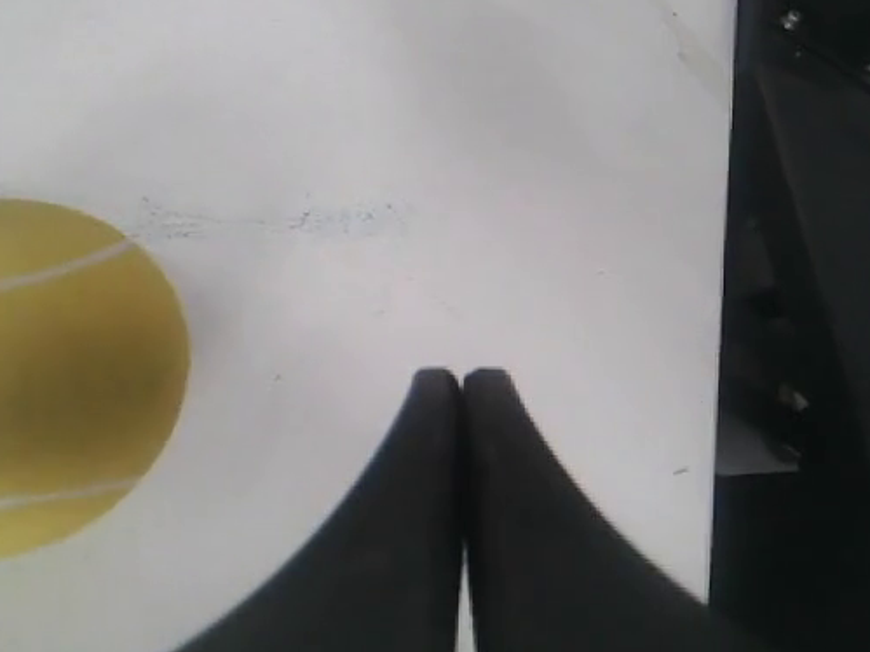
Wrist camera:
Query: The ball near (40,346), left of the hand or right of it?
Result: left
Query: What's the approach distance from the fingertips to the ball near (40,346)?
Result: roughly 1.2 centimeters
